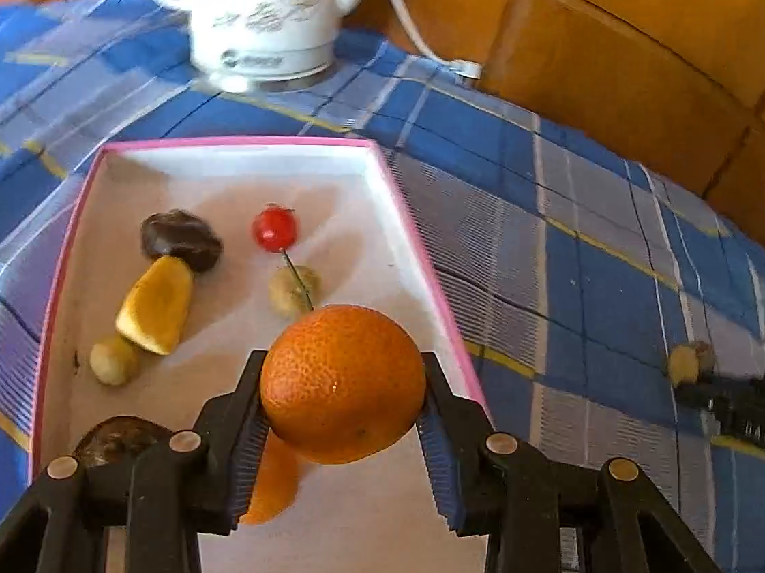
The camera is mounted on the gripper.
If someone denied that the dark fruit at (179, 238) is farther from the camera than the white electric kettle, would they be wrong or right?
right
If the gripper ignored the item closer to the image's top edge, which of the dark fruit at (179, 238) or the white electric kettle would it pick?
the dark fruit
If the only one of the orange tangerine at (342, 383) and the white electric kettle left unmoved is the one nearest the lens, is the orange tangerine at (342, 383) left unmoved?
yes
To avoid crossing, the arm entering from the image's left edge should take which object, the dark fruit at (179, 238) or the orange tangerine at (342, 383)?
the dark fruit
